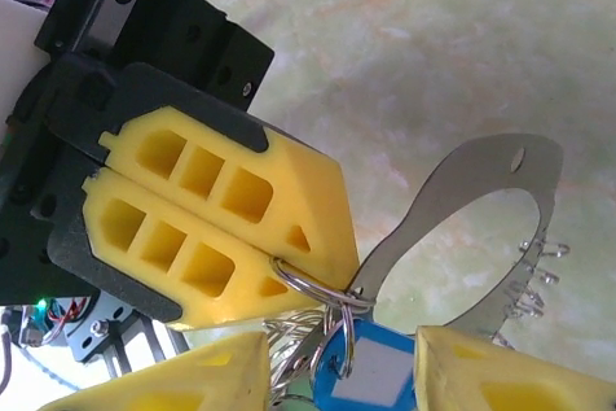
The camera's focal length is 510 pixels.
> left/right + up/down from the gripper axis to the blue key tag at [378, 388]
9 millimetres right, then 27 millimetres down.
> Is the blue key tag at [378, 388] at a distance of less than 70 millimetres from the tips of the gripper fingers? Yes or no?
Yes.
